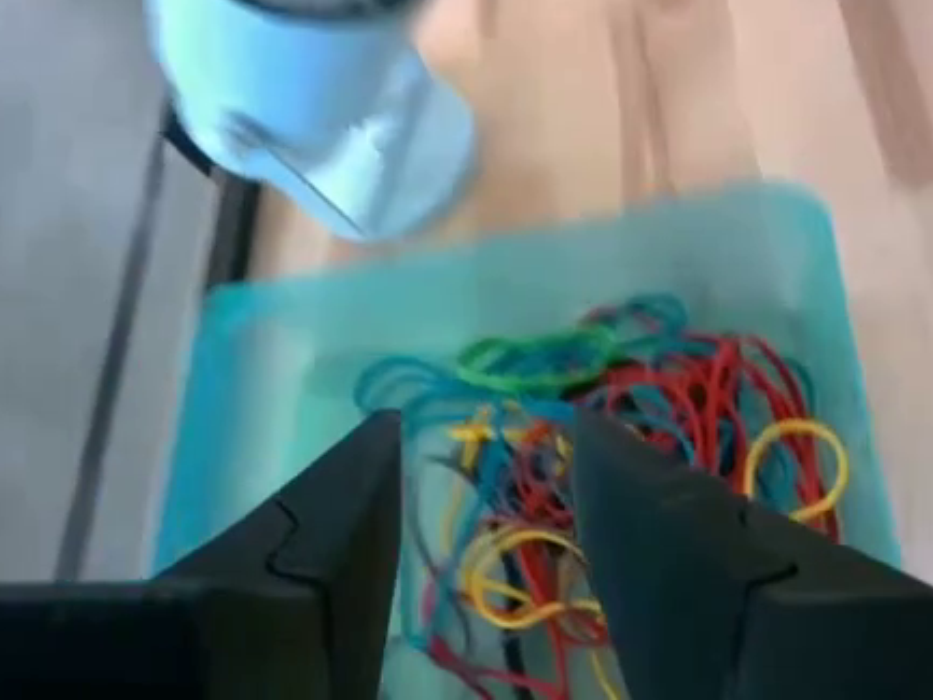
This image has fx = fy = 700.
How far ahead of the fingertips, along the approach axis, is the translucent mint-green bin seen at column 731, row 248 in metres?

0.143m.

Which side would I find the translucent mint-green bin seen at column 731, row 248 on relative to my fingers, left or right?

Right.

